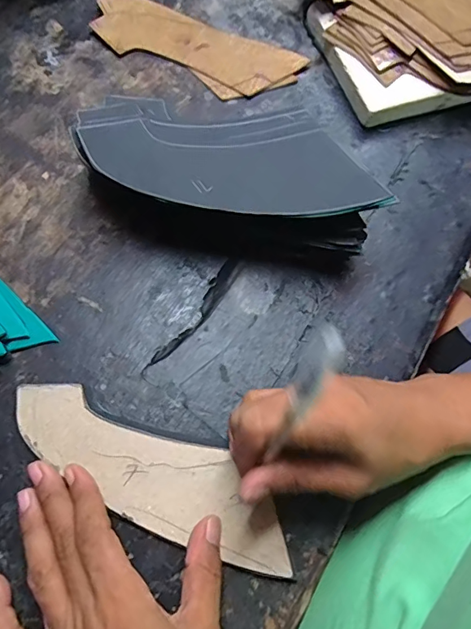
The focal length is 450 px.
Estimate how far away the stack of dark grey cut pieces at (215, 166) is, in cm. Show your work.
Edge pixels: (72, 133), (397, 199)
True size ≈ 23.5 cm
Size in pixels = √((397 − 72)² + (199 − 133)²) = 332 px
Depth = focal length × true size / size in pixels = 450 × 23.5 / 332 = 31.9 cm
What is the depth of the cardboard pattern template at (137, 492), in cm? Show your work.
Edge pixels: (15, 414), (283, 534)
True size ≈ 17.8 cm
Size in pixels = √((283 − 15)² + (534 − 414)²) = 294 px
Depth = focal length × true size / size in pixels = 450 × 17.8 / 294 = 27.2 cm
